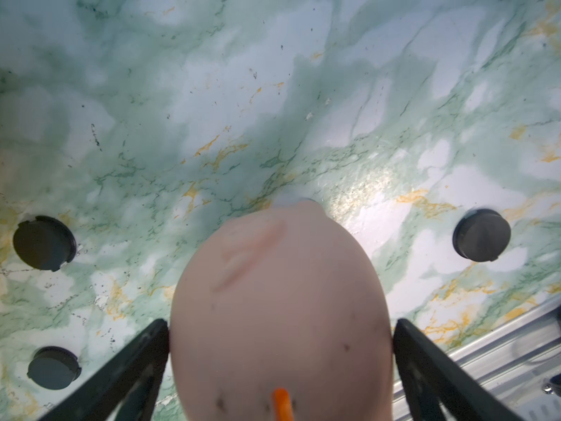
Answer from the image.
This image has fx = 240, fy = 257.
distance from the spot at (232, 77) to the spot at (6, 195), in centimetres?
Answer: They're about 15.5 centimetres apart.
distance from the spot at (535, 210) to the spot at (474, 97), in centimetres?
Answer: They're about 9.0 centimetres apart.
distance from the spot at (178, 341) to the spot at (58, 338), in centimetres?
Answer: They're about 16.8 centimetres apart.
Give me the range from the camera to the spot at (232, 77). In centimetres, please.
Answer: 12.6 centimetres from the camera.
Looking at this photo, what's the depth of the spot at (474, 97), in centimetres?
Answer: I'd say 13.6 centimetres.
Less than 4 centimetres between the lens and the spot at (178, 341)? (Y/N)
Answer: N
